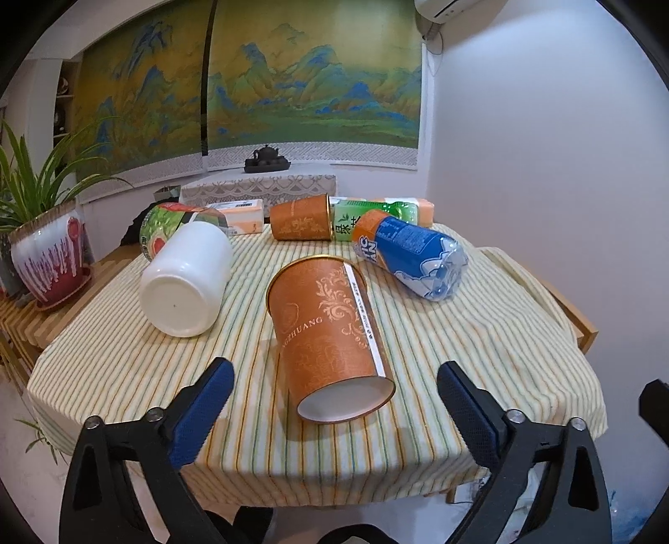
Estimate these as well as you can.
1. Tell me the distance from the camera to the blue label at (412, 255).
(A) 13 centimeters
(B) 23 centimeters
(B)
2. I'd like the distance from the camera to the green-and-yellow striped tablecloth at (480, 334).
(A) 39 centimeters
(B) 20 centimeters
(C) 11 centimeters
(B)
3. How far away from the viewer does pixel (182, 280) sit?
(A) 16 centimeters
(B) 10 centimeters
(C) 6 centimeters
(A)
4. Does the green-labelled tea bottle at (347, 212) appear deeper in the image than the white plastic jar at (188, 281)?
(A) Yes
(B) No
(A)
5. Quick one: depth of the white seam strip at (364, 320)?
(A) 23 centimeters
(B) 14 centimeters
(B)
6. If I'm looking through this camera, how far away is the round green tin at (171, 221)?
(A) 41 centimeters
(B) 69 centimeters
(C) 15 centimeters
(D) 24 centimeters
(D)
7. How far from the camera would you say pixel (406, 181) is?
(A) 171 centimeters
(B) 626 centimeters
(C) 327 centimeters
(D) 1198 centimeters
(A)
8. From this vantage point, how far off is pixel (379, 196)?
(A) 117 centimeters
(B) 176 centimeters
(C) 78 centimeters
(D) 52 centimeters
(B)
